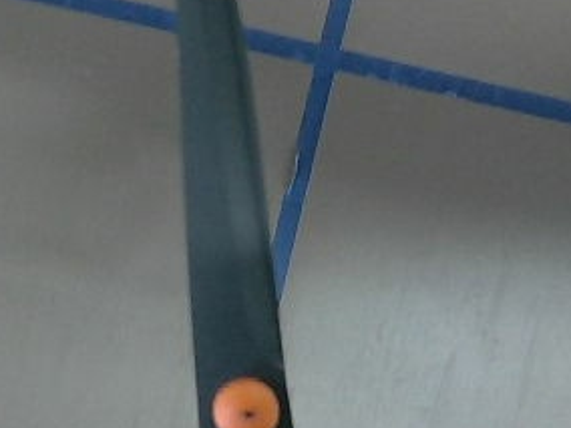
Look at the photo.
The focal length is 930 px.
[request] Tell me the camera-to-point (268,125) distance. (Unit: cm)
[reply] ~43.6 cm
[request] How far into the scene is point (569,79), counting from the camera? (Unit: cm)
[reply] ~44.9 cm
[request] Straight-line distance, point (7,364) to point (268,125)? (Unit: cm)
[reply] ~17.0 cm
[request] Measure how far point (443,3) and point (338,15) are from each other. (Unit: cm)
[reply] ~4.8 cm
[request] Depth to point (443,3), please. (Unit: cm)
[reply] ~43.8 cm
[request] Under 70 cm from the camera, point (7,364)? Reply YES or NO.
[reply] YES
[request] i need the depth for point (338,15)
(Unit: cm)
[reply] ~43.3 cm
